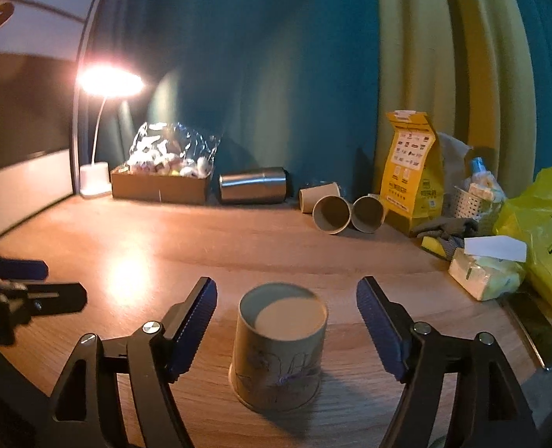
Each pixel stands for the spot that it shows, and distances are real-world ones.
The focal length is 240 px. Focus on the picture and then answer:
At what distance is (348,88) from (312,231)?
1.300ft

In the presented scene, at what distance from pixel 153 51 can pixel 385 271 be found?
727 millimetres

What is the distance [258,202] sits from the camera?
0.561 meters

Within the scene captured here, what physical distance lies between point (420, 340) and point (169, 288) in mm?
263

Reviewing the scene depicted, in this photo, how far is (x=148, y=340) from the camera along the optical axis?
67 mm

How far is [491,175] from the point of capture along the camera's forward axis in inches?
13.19

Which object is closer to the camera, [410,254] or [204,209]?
[410,254]

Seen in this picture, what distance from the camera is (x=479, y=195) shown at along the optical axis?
0.341m

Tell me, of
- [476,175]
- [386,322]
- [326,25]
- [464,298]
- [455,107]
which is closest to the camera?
[386,322]

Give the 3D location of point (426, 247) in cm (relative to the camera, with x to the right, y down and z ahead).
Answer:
(27.9, 4.6, 38.6)

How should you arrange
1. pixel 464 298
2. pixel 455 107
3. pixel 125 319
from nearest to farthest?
pixel 125 319
pixel 464 298
pixel 455 107

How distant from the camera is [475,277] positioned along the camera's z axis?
246 millimetres

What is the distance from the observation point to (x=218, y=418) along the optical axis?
12.6 cm

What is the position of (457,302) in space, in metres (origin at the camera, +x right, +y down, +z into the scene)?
(0.247, 0.111, 0.249)

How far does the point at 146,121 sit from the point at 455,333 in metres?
0.758

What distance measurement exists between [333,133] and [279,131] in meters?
0.141

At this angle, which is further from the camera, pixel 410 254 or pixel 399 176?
pixel 399 176

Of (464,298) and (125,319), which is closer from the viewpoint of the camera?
(125,319)

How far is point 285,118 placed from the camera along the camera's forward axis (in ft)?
1.864

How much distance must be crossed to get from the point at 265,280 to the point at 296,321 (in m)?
0.172

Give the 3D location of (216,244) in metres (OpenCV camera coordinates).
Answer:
(-0.094, 0.032, 0.373)

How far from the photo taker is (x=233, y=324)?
0.726 feet

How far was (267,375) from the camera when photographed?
0.123 meters
